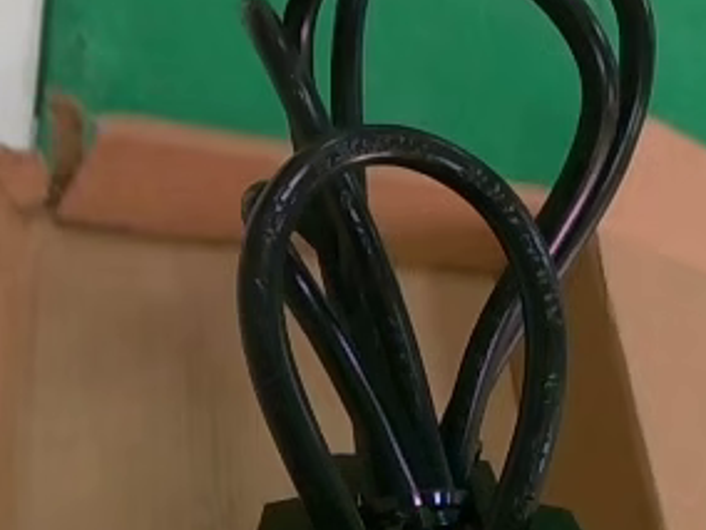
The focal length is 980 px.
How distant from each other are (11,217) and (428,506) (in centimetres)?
18.6

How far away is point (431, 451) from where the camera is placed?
139 mm

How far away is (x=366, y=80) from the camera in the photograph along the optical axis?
39.0cm

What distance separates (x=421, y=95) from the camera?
1.319 ft

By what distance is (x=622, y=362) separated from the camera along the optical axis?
33.0cm

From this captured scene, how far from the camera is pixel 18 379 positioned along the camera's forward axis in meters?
0.274

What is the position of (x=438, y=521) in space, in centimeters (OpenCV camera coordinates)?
(1.1, 3.4, 13.5)

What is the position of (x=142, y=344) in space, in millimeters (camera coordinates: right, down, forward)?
(-64, 23, 301)

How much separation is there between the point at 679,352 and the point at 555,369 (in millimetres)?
244

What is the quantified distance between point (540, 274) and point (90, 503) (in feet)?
0.612

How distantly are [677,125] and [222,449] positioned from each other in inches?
11.53

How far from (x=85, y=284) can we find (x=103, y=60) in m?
0.083

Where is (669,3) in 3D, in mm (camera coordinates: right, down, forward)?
(172, -142, 516)

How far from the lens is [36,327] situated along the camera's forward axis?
28.5 centimetres

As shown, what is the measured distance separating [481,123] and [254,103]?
0.106m

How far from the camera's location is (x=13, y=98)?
32.0 cm

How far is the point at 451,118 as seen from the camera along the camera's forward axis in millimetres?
405

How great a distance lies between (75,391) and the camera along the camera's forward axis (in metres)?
0.286
